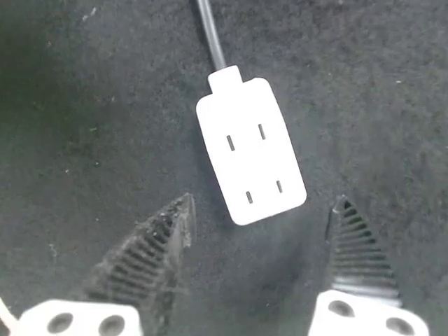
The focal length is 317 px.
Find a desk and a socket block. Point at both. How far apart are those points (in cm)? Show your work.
Desk: at (84, 84), depth ≈ 12.6 cm
Socket block: at (248, 150), depth ≈ 12.0 cm
Offset in the image plane ≈ 6.9 cm
Depth offset = 12.6 - 12.0 = 0.6 cm
Total distance = sqrt(offset in the image plane^2 + depth offset^2) = sqrt(6.9^2 + 0.6^2) = 6.9 cm
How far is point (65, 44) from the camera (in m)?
0.122
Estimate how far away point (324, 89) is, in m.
0.128
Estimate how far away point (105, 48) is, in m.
0.123
